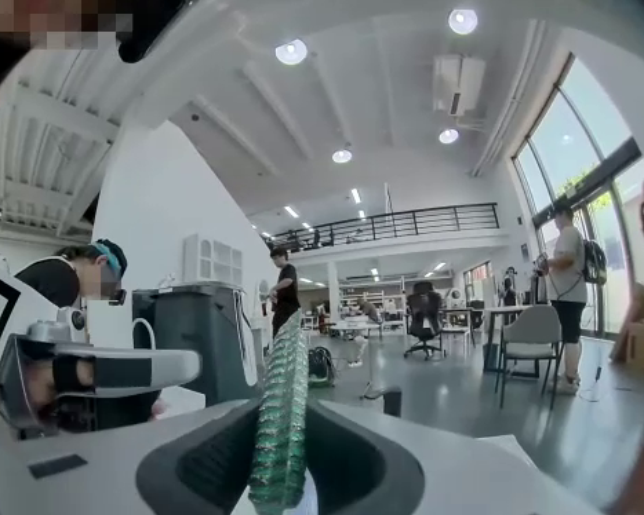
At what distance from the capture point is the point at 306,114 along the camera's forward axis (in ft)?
17.340

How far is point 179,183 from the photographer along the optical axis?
237.7 centimetres

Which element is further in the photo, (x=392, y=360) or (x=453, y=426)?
(x=392, y=360)

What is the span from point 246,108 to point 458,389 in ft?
21.767

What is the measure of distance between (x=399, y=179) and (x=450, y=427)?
22.437 feet

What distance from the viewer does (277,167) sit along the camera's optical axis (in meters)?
6.946

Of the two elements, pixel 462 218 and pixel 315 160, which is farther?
pixel 315 160

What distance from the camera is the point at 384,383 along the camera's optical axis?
6.459 ft

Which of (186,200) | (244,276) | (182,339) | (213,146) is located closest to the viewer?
(182,339)

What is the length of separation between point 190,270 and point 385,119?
608.3 centimetres

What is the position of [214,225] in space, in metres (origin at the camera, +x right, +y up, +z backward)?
(-1.648, 0.554, -2.994)

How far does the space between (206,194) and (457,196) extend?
21.817 feet

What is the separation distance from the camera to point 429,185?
632.0 centimetres

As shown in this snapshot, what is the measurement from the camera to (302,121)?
5481 millimetres

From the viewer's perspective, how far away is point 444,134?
185.83 inches

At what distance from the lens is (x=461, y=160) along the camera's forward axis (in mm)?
6000

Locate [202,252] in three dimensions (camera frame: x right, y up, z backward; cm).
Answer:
(-154.0, 10.6, -243.4)

